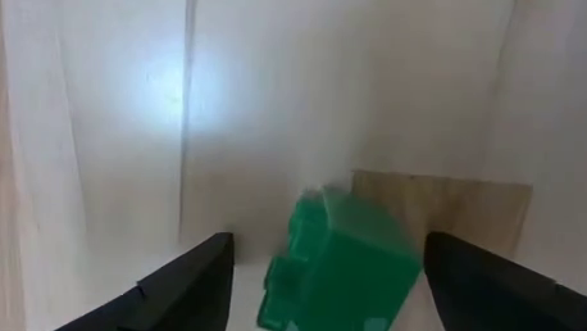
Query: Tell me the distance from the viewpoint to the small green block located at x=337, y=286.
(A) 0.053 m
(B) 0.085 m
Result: B
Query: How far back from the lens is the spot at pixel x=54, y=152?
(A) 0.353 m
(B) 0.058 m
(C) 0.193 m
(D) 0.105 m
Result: D
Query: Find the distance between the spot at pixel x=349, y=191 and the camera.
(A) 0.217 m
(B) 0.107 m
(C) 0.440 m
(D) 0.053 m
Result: B
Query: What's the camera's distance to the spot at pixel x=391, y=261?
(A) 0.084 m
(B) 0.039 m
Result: A
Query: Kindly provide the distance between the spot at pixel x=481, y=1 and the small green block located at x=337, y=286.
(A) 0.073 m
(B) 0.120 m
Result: A
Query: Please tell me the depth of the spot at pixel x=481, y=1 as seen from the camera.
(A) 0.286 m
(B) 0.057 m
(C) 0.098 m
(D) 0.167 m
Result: C
